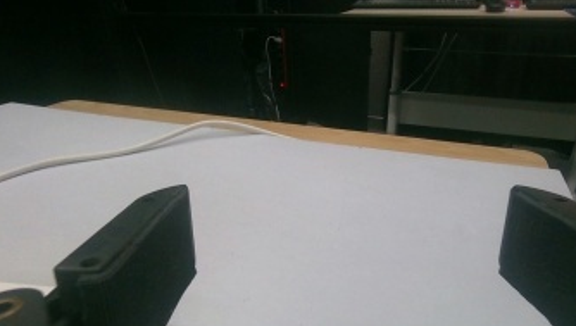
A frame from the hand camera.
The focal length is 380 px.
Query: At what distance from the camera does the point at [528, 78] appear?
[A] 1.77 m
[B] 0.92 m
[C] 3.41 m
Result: A
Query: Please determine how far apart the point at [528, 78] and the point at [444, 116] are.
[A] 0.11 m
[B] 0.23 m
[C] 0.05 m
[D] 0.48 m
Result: D
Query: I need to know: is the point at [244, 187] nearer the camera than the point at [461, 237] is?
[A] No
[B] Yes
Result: A
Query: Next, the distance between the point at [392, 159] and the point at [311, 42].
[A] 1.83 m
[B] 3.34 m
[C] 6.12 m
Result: A
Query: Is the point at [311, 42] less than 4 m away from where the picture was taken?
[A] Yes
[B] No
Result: A
